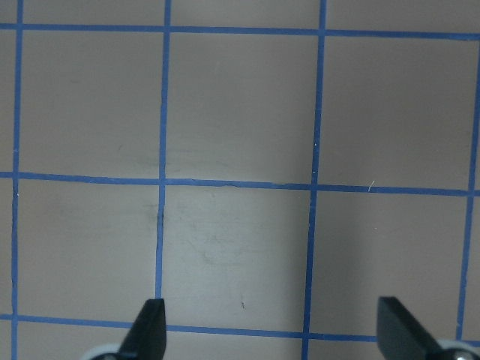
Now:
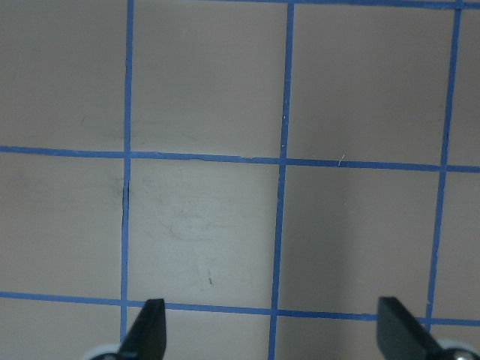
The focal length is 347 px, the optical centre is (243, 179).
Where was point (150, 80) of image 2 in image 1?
[185, 110]
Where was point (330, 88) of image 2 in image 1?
[359, 117]
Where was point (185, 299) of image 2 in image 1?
[218, 323]
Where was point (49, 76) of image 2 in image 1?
[87, 106]
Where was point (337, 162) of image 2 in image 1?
[368, 188]
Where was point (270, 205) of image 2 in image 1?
[301, 230]
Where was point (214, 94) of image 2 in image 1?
[246, 122]
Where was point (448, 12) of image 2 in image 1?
[473, 43]
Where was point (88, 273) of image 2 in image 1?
[122, 297]
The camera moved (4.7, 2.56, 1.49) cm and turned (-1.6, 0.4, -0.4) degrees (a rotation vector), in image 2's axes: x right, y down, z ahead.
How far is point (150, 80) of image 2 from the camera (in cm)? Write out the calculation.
Match in image 1: (185, 110)
Lens distortion: small
Without the rotation = (185, 110) rotated by (1.6, -0.4, 0.4) degrees = (183, 99)
Parallax in x = 183 − 150 = 33 px
Pixels from centre = 183 − 243 = -60 px
Depth = (focal length × move right − pixels from centre × move ahead) / parallax = (347 × 4.7 − (-60) × 1.49) / 33 = (1630.9 − (-89.4)) / 33 = 1720.3 / 33 = 52.1 cm
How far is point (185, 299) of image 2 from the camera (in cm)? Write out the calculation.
Match in image 1: (218, 323)
Lens distortion: small
Without the rotation = (218, 323) rotated by (1.6, -0.4, 0.4) degrees = (215, 312)
Parallax in x = 215 − 185 = 30 px
Pixels from centre = 215 − 243 = -28 px
Depth = (focal length × move right − pixels from centre × move ahead) / parallax = (347 × 4.7 − (-28) × 1.49) / 30 = (1630.9 − (-41.72)) / 30 = 1672.62 / 30 = 55.8 cm
